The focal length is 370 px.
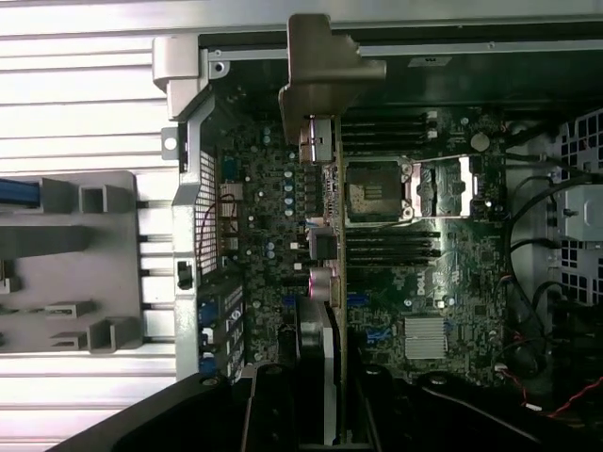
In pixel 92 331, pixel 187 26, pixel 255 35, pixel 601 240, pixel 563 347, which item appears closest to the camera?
pixel 255 35

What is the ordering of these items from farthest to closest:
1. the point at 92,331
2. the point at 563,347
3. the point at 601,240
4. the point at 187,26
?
the point at 187,26 > the point at 92,331 > the point at 563,347 > the point at 601,240

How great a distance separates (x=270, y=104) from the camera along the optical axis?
14.98 inches

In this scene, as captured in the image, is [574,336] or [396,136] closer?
[574,336]

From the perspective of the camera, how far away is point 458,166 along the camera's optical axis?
392 mm

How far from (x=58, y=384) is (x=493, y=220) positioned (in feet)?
1.76

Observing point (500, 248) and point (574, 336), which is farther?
point (500, 248)

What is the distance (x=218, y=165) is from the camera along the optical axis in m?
0.38

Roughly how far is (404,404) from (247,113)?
365 mm

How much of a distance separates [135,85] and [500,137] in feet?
1.36

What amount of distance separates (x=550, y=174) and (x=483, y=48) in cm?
22.3

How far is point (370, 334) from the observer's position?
0.40 metres

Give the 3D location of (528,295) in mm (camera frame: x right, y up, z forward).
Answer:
(251, -72, 406)

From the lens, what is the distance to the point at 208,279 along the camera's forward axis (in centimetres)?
34.1

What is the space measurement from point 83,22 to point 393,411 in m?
0.53

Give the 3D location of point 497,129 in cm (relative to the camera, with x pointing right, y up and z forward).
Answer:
(21.1, 10.8, 39.4)

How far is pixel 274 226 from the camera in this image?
1.334ft

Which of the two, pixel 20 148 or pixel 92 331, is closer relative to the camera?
pixel 92 331

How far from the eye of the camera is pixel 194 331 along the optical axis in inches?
10.23

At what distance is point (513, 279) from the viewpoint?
1.253 feet

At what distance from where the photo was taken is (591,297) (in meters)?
0.36

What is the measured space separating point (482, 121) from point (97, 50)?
0.45m

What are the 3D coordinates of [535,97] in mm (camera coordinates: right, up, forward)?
(236, 134, 369)
